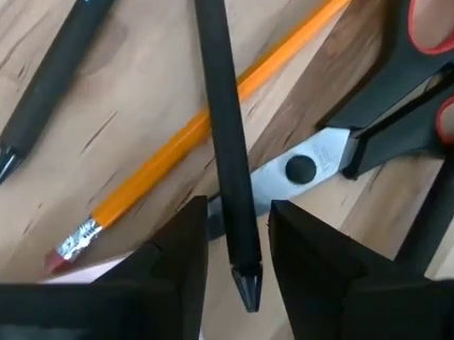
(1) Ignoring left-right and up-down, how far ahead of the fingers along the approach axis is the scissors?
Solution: Something like 0.8 inches.
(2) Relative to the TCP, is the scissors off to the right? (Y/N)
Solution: Y
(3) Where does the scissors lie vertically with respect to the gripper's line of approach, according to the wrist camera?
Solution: About 0.6 inches up.
